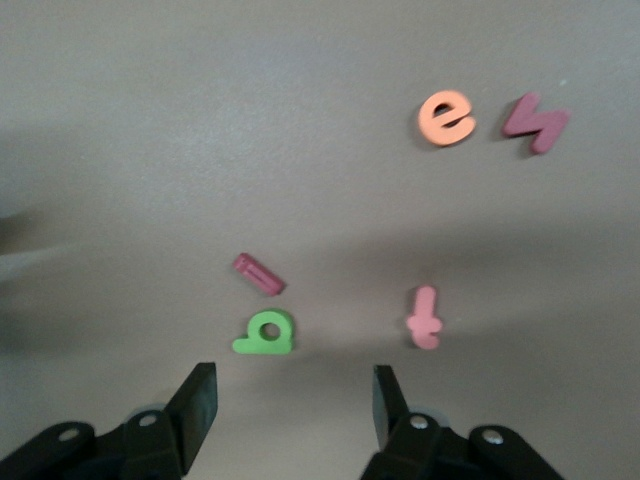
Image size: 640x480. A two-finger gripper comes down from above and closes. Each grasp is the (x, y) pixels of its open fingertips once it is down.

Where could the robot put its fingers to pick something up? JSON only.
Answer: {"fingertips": [[414, 82], [474, 156]]}

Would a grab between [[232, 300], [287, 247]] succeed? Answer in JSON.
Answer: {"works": true}

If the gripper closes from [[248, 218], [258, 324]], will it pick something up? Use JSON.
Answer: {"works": false, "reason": "blocked"}

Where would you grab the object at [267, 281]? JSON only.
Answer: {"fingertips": [[231, 289], [288, 256]]}

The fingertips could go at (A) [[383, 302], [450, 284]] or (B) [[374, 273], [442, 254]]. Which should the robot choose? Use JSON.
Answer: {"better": "A", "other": "misses"}

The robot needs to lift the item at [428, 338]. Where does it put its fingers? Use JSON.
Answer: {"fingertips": [[385, 320], [456, 308]]}

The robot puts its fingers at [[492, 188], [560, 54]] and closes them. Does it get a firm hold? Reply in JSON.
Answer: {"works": true}

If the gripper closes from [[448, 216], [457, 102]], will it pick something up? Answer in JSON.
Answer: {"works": false, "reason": "misses"}

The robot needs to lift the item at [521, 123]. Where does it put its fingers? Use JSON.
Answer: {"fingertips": [[518, 183], [536, 66]]}

